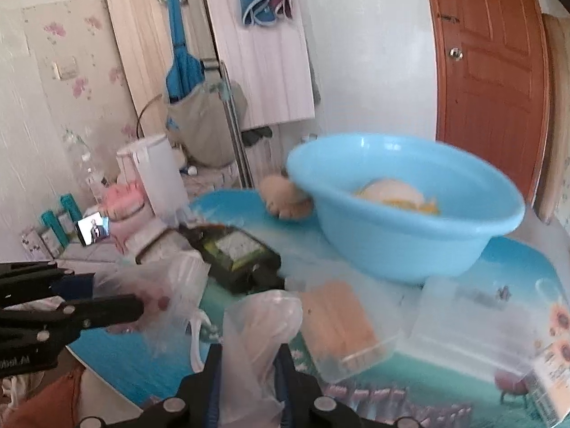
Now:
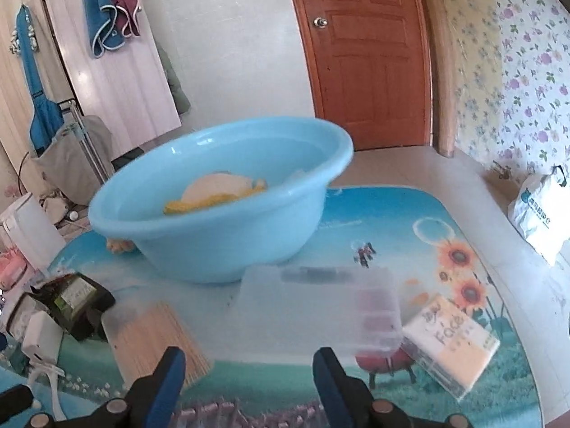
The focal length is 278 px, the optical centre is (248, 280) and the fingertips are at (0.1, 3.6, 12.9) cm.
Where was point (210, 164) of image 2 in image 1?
[393, 169]
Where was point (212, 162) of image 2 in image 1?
[395, 168]
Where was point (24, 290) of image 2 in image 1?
[169, 225]
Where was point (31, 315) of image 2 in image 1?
[177, 252]
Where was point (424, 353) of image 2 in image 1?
[540, 385]
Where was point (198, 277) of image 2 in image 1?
[375, 268]
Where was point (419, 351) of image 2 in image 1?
[536, 383]
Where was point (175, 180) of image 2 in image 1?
[359, 170]
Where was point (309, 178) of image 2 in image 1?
[493, 224]
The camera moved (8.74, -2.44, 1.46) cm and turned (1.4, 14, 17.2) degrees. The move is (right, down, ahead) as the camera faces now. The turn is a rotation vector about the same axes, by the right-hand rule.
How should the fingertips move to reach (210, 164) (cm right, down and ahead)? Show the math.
Match in image 1: (393, 169)
Lens distortion: too large to triangulate
Depth by eye ≈ 30.1 cm
Right of the camera ≈ -4.3 cm
Down from the camera ≈ -13.4 cm
Offset = (right, down, depth) − fingertips = (-4.3, -13.4, 30.1) − (0.1, 3.6, 12.9) = (-4.4, -17.0, 17.2) cm
Would closing now pinch that exact spot? no
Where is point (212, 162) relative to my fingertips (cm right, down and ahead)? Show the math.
Match in image 1: (395, 168)
Lens distortion: too large to triangulate
Depth by eye ≈ 30.1 cm
Right of the camera ≈ -4.2 cm
Down from the camera ≈ -13.7 cm
Offset = (right, down, depth) − fingertips = (-4.2, -13.7, 30.1) − (0.1, 3.6, 12.9) = (-4.3, -17.3, 17.2) cm
Would closing now pinch that exact spot? no
